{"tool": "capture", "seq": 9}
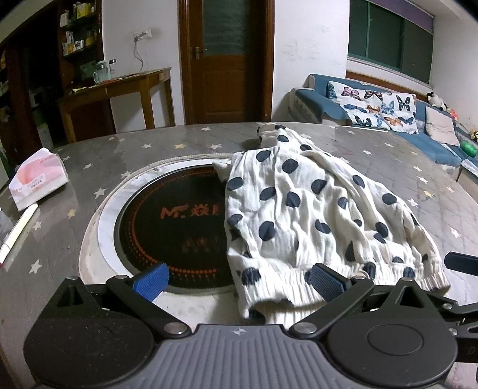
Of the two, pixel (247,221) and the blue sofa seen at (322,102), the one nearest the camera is pixel (247,221).
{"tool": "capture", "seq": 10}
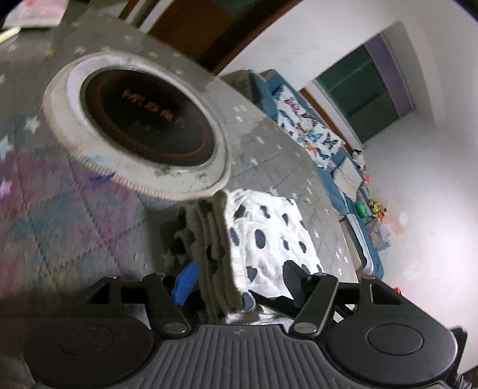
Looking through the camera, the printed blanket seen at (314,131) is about 2.30 meters away.
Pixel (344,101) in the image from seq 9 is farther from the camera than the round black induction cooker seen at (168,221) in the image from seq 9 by 1.44 meters.
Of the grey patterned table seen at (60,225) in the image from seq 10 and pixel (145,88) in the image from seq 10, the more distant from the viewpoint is pixel (145,88) in the image from seq 10.
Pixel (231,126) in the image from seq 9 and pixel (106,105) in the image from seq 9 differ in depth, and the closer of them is pixel (231,126) in the image from seq 9.
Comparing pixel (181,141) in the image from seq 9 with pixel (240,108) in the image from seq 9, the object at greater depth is pixel (240,108) in the image from seq 9.
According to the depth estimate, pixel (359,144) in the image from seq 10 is 3.34 meters from the camera.
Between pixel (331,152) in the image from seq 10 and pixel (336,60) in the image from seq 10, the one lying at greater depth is pixel (331,152) in the image from seq 10.
